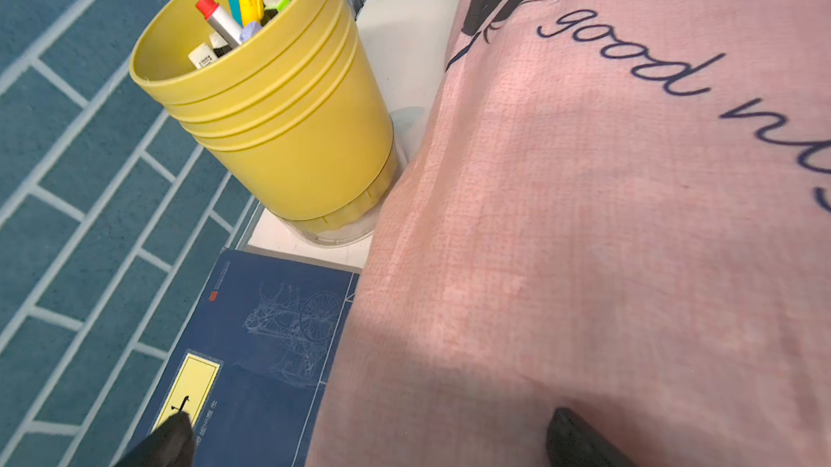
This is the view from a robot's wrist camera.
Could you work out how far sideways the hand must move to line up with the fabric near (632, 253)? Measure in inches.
Right: 3 in.

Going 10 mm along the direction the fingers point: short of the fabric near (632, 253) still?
Yep.

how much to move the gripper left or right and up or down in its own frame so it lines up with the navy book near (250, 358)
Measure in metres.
Left: 0.09 m, then down: 0.13 m.

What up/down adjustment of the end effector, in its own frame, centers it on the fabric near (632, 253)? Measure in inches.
Up: 1 in.

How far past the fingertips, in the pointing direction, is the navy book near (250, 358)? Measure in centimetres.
About 12 cm.

